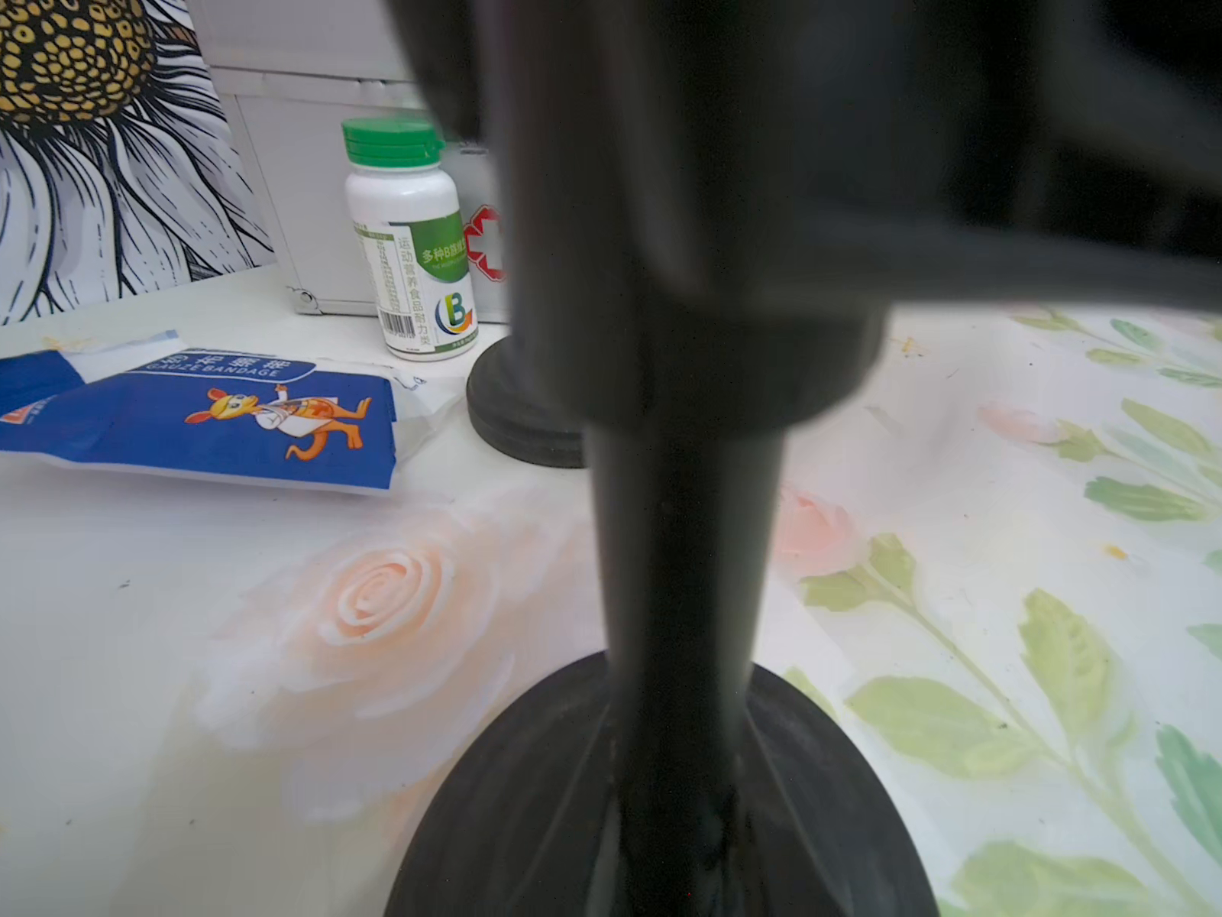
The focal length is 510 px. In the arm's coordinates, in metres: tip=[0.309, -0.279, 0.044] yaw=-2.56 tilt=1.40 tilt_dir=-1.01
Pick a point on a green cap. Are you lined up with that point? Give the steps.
Green cap: pixel (383, 141)
Spot straight below the gripper: (664, 840)
Gap right in the picture ≈ -0.142 m
Gap up in the picture ≈ 0.226 m
Picture right, in the arm's axes = (cos(yaw), sin(yaw)) = (cos(-2.56), sin(-2.56)) = (-0.836, -0.549)
Picture up, in the arm's axes = (-sin(yaw), cos(yaw)) = (0.549, -0.836)
Move = gap right × picture right + gap up × picture up = -0.142 × (-0.836, -0.549) + 0.226 × (0.549, -0.836) = (0.243, -0.111) m
Goal = tip + move = (0.309, -0.279) + (0.243, -0.111) = (0.552, -0.390) m
Length of the move = √(0.243² + (-0.111)²) = 0.267 m
Lined up (within 0.02 m)? 0.267 ≥ 0.02, so no
